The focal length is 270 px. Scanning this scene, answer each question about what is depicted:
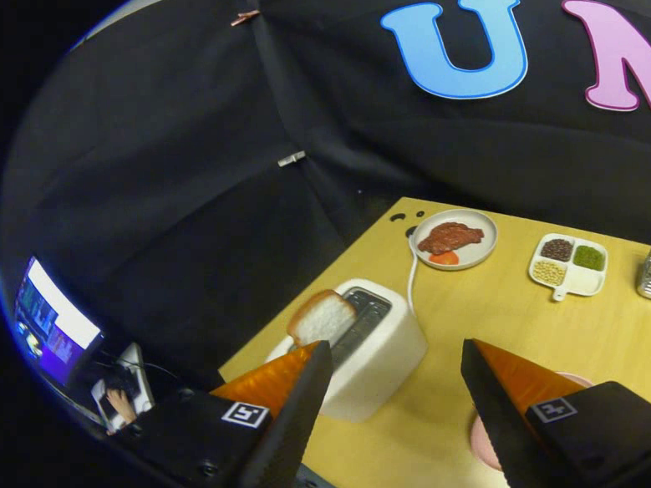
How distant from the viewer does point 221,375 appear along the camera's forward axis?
1.865ft

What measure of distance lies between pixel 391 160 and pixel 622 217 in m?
0.69

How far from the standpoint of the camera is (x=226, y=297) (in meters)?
0.89

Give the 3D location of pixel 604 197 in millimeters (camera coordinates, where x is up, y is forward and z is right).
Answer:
(121, 357, 598)

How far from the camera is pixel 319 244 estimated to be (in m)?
1.09

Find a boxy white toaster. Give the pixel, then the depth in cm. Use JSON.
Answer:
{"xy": [374, 354], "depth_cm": 29.3}

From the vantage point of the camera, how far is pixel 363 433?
1.096ft

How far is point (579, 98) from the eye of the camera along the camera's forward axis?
26.7 cm

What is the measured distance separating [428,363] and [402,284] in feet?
0.71

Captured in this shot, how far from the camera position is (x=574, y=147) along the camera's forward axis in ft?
1.15

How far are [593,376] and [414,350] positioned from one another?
0.987 feet

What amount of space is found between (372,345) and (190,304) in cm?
72.6

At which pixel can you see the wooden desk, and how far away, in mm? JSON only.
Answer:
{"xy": [607, 329], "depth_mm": 246}

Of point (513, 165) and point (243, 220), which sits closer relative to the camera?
point (513, 165)

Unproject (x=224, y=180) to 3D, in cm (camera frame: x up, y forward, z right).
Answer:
(22.0, 81.1, -33.1)

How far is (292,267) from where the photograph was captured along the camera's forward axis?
103.4 cm

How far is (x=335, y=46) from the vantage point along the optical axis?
1.881 ft

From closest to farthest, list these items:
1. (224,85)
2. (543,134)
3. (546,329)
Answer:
(546,329)
(543,134)
(224,85)

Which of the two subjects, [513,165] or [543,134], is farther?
[513,165]
